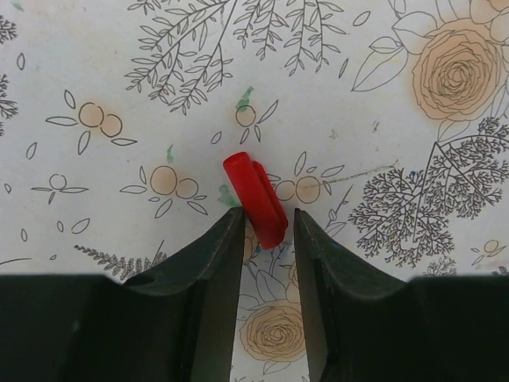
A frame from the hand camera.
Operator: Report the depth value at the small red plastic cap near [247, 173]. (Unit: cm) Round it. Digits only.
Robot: 14
